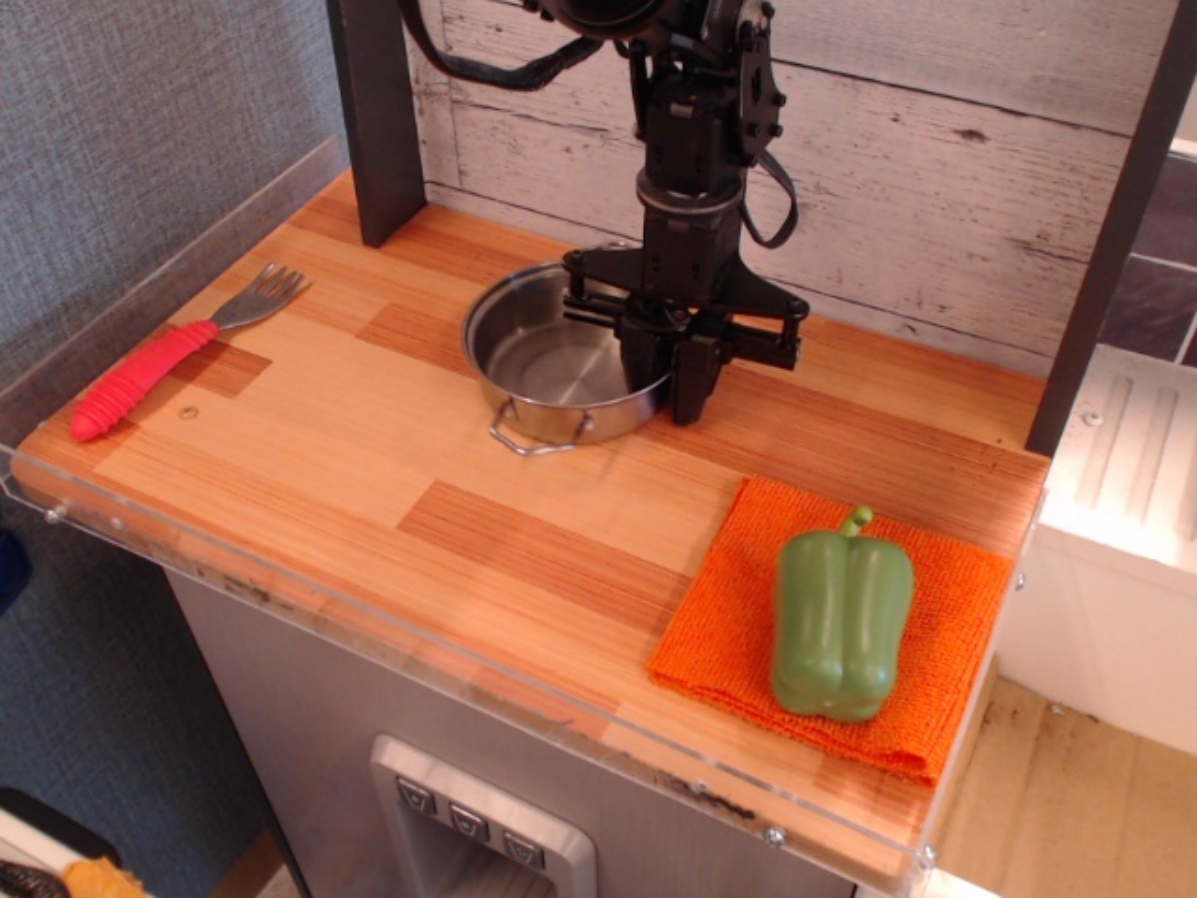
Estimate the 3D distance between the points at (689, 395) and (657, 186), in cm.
9.3
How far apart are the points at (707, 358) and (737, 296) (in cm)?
2.7
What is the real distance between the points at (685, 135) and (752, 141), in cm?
2.5
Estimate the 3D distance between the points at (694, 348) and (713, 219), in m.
0.057
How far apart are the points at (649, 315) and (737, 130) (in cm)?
9.5
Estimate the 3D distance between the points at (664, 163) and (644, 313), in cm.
7.0
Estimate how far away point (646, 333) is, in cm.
46.1
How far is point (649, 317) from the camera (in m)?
0.469
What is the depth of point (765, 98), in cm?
40.7
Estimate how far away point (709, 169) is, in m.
0.407
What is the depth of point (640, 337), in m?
0.463
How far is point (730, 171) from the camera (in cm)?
42.2
